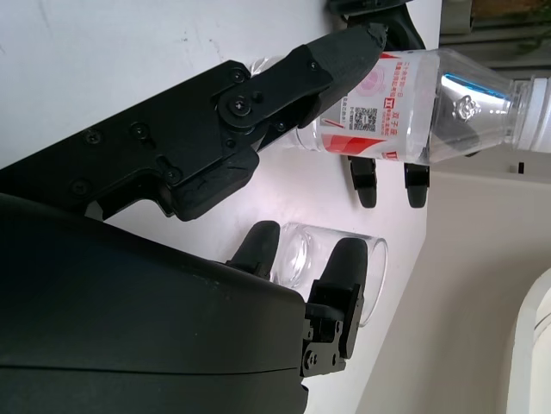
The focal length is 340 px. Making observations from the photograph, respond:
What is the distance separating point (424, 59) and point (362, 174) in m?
0.251

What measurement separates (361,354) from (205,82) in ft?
2.105

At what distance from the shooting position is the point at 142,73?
0.501 feet

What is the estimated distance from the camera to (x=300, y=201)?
31.3 cm

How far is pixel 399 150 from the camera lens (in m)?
0.151

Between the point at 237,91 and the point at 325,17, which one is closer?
the point at 237,91

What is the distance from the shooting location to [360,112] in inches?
5.99

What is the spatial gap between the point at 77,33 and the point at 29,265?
118 millimetres

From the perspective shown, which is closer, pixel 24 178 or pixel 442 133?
pixel 24 178

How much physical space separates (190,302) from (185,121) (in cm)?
3.9

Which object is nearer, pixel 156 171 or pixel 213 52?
pixel 156 171

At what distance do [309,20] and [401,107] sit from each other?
0.505 ft

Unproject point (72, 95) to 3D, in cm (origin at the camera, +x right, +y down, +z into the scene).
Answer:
(-8.2, -4.4, 13.0)

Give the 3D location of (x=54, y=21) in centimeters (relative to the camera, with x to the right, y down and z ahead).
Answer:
(-8.2, -6.7, 12.0)

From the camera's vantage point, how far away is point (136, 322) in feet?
0.182

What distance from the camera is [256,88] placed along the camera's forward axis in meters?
0.081

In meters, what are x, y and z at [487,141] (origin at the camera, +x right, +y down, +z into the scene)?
(0.086, -0.028, 0.141)

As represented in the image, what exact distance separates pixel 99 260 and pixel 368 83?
13.4cm

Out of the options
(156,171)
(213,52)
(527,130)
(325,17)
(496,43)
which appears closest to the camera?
(156,171)

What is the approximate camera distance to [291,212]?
303 millimetres

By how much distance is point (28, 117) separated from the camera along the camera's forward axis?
12.0cm

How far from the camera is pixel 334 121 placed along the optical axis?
0.159 m

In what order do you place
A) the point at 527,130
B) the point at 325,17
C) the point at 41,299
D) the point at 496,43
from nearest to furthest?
1. the point at 41,299
2. the point at 527,130
3. the point at 325,17
4. the point at 496,43
